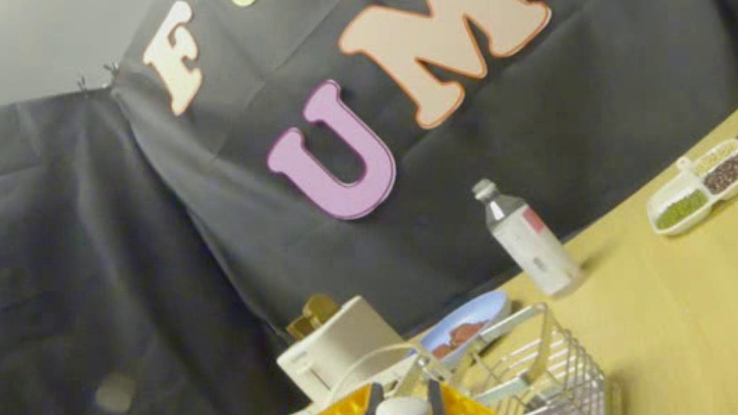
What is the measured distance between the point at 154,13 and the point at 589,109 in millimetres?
1407

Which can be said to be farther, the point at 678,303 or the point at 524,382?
the point at 678,303

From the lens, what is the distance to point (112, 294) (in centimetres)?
106.8

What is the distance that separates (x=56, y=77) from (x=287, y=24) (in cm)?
121.1

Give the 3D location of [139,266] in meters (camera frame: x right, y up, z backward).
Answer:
(-0.647, -0.186, -1.163)

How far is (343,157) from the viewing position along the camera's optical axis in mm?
1085

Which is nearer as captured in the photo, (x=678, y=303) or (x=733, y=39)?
(x=678, y=303)

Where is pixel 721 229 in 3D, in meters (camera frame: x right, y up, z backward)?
(0.337, -0.025, -0.346)

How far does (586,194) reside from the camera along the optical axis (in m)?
0.815

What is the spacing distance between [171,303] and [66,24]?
134.4 cm

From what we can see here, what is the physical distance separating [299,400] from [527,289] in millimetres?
820

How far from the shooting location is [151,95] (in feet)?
4.585

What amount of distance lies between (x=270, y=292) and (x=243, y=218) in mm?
257

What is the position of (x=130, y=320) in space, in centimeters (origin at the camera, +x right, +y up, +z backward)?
(-62.5, -33.2, -104.6)

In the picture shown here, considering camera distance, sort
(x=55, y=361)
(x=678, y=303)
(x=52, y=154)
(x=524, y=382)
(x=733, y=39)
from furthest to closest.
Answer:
(x=52, y=154) → (x=55, y=361) → (x=733, y=39) → (x=678, y=303) → (x=524, y=382)

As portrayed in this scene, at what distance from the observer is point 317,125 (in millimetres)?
1097

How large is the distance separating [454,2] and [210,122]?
31.99 inches

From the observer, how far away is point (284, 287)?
1.275 m

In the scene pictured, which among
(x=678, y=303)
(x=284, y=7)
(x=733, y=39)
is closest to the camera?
(x=678, y=303)

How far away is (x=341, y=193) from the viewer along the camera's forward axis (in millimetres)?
1119

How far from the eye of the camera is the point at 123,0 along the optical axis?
1391mm

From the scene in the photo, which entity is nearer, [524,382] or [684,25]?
[524,382]

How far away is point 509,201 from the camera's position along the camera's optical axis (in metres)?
0.545
